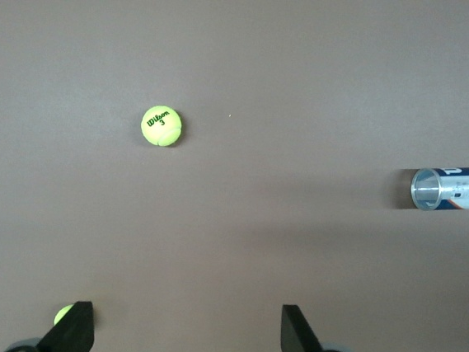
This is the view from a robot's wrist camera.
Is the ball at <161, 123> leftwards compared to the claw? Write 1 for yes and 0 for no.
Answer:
1
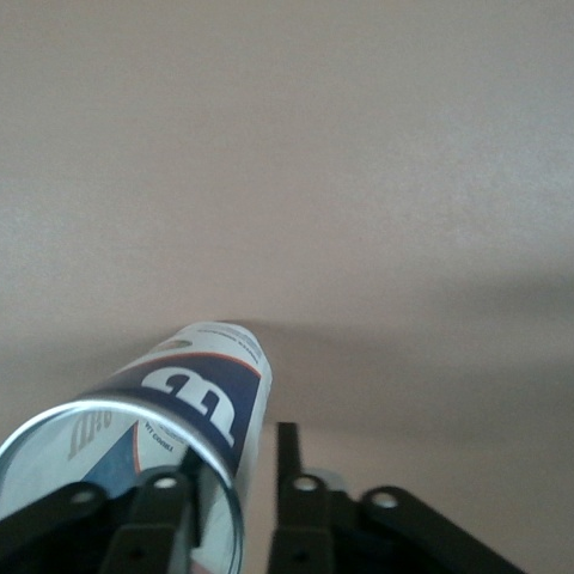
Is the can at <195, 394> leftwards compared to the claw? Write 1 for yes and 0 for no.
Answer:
1
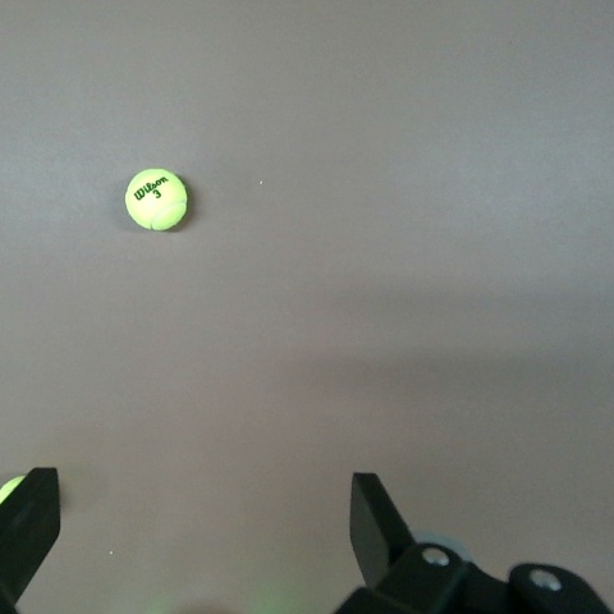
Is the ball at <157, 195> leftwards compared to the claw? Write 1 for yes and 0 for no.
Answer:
1
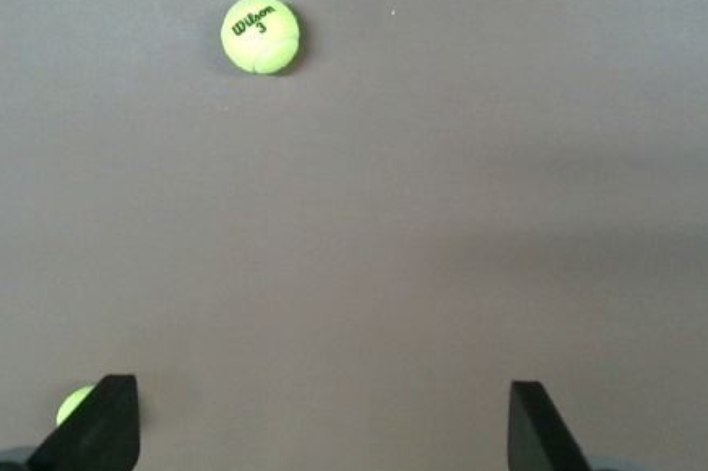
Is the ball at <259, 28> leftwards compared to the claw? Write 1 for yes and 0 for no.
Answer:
1
